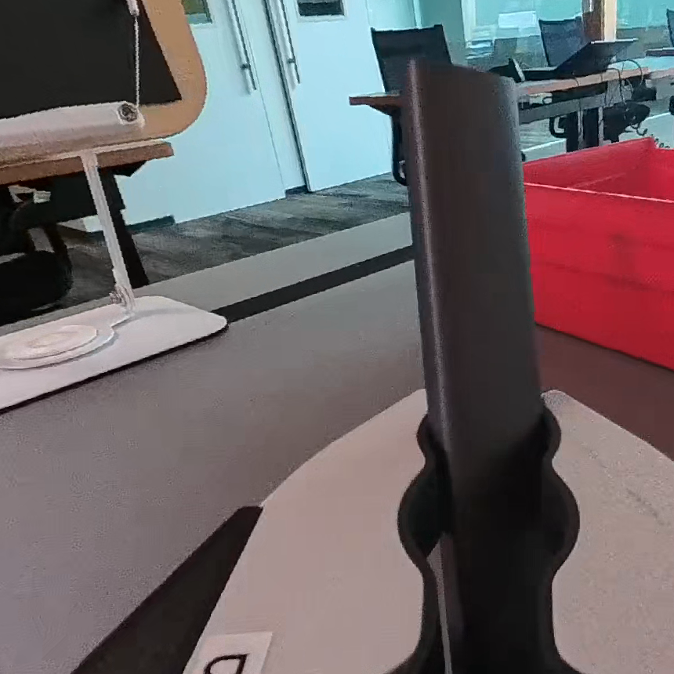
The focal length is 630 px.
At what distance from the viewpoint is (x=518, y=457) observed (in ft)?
0.350

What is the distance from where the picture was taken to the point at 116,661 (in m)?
0.078

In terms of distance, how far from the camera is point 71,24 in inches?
20.93

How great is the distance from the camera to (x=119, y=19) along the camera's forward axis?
0.548 meters

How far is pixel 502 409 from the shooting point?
0.354 ft

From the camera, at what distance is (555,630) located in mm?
69

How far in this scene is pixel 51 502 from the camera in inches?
14.09

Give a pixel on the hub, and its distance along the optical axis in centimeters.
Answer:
[466, 344], 10.9 centimeters

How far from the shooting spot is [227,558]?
0.094 m
